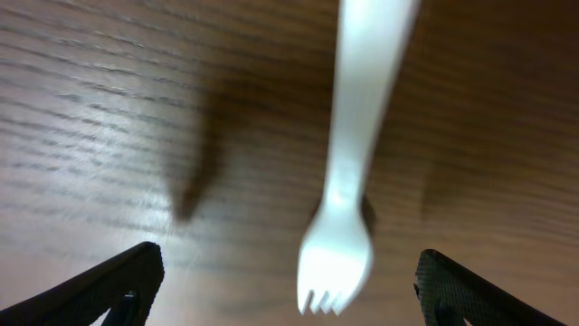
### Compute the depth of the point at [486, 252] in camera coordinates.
About 4.8 in.

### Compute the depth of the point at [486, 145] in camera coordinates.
About 4.1 in.

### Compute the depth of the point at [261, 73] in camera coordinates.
About 3.5 in.

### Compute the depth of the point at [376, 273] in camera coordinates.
About 4.9 in.

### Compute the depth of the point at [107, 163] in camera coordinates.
About 3.8 in.

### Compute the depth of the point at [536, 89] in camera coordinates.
About 3.8 in.

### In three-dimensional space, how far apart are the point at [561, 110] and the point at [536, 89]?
About 0.5 in.

